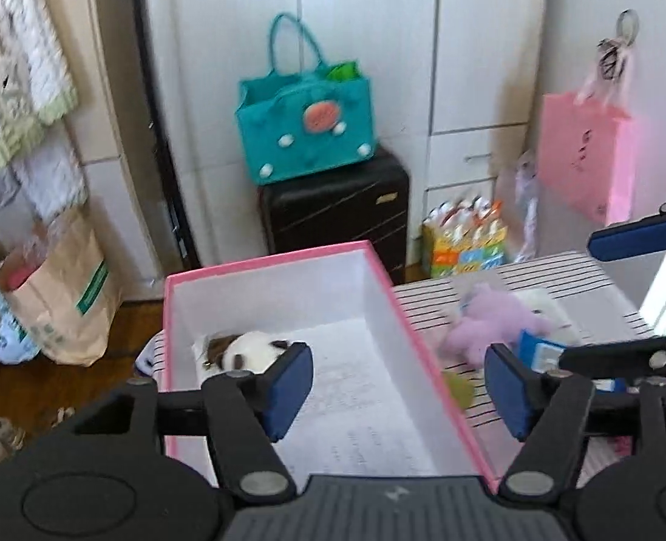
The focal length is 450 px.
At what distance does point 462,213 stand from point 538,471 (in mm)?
1389

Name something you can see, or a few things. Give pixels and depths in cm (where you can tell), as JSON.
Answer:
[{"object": "blue card package", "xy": [537, 358]}, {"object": "teal bag", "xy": [303, 128], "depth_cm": 92.5}, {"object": "purple plush toy", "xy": [482, 319], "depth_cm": 43.6}, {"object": "pink box", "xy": [423, 356], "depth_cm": 34.2}, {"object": "black suitcase", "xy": [337, 202], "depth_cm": 101.0}, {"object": "pink bag", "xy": [586, 158], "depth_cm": 92.3}]

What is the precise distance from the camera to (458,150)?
126.6 centimetres

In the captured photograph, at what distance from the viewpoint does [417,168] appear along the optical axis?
1276mm

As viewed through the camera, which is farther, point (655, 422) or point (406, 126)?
point (406, 126)

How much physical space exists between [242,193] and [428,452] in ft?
3.127

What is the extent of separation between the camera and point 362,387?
43.9 cm

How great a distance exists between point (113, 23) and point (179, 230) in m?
0.617

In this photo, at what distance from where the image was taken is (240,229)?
1.263 metres

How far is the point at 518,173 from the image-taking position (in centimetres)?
126.4

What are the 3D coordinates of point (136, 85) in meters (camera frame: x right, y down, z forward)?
(-0.595, -0.527, 1.170)

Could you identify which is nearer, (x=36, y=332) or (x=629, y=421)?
(x=629, y=421)

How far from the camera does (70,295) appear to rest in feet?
3.275

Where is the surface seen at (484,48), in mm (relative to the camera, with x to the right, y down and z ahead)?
(395, -599, 1070)

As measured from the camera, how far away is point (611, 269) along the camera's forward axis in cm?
100.7

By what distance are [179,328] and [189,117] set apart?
0.763m

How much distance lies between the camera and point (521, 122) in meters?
1.248

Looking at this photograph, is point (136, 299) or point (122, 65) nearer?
point (122, 65)
